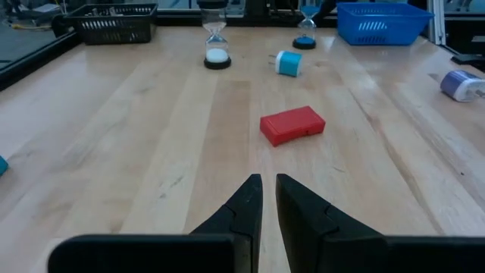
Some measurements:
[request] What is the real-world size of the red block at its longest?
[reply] approx. 2.5in
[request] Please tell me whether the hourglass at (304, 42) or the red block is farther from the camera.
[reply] the hourglass
